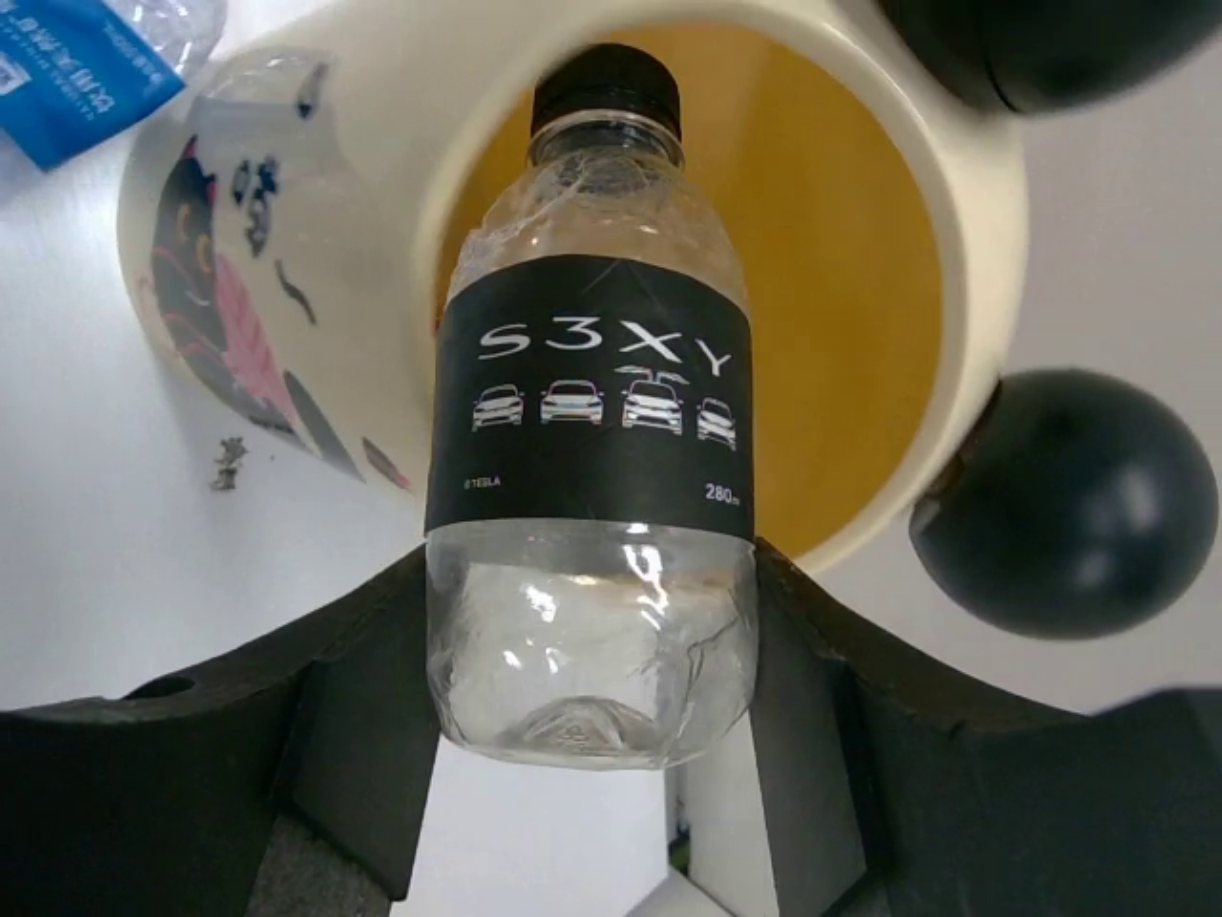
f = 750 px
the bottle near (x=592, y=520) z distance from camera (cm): 11
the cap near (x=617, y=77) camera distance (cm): 15
